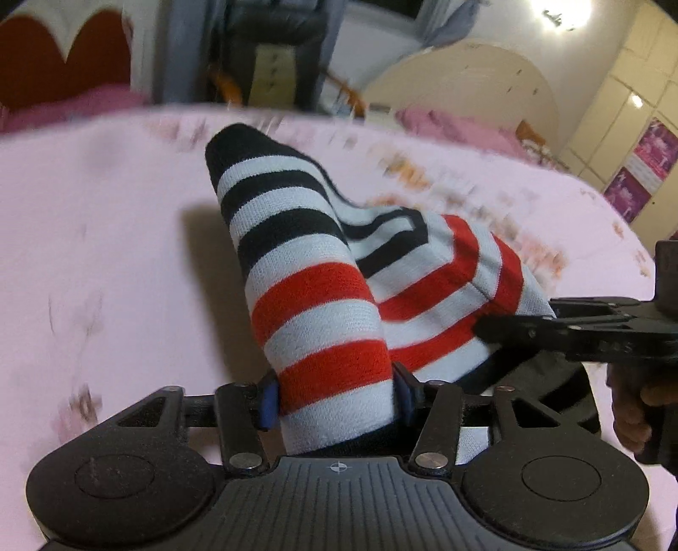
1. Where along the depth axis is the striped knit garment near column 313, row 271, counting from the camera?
12.7 centimeters.
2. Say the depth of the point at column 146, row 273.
17.9 centimeters.
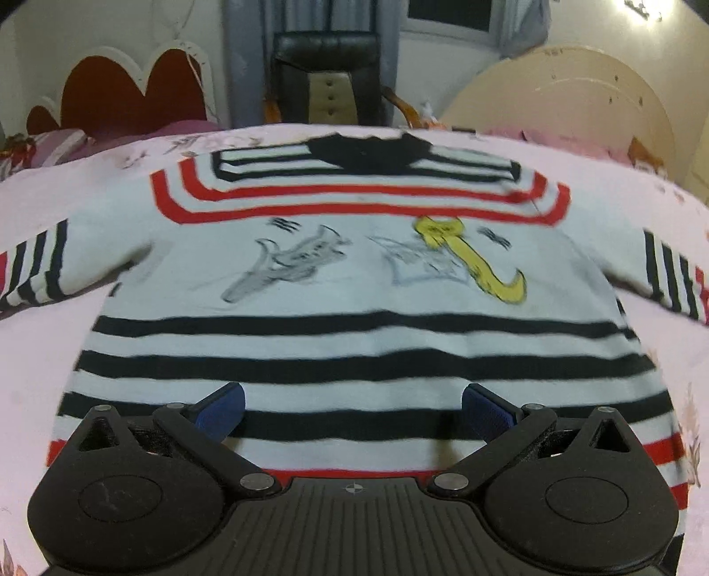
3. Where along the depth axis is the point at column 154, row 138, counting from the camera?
42.5 centimeters.
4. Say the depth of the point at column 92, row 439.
6.6 centimeters.
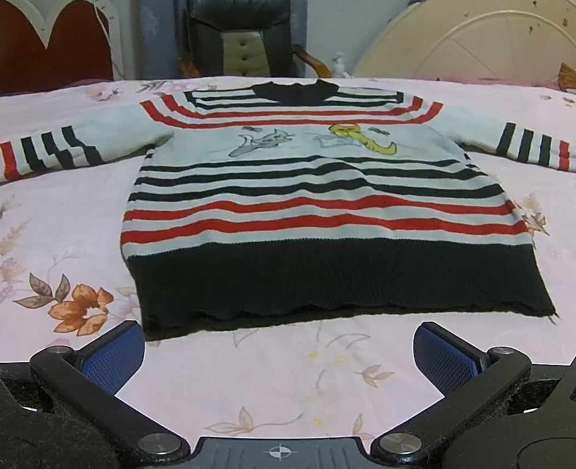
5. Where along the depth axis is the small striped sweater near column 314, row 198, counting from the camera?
41.7 centimeters.
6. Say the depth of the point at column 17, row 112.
63.1 centimeters.
